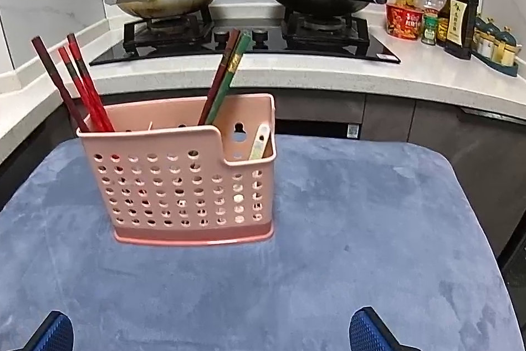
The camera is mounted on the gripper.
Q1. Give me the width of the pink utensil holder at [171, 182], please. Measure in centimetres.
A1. Best guess: 17.7 centimetres.

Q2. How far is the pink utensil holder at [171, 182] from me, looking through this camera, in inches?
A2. About 12.8 inches.

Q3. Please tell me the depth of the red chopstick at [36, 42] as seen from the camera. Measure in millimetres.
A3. About 248 millimetres.

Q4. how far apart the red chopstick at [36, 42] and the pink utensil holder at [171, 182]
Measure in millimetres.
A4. Looks like 187 millimetres.

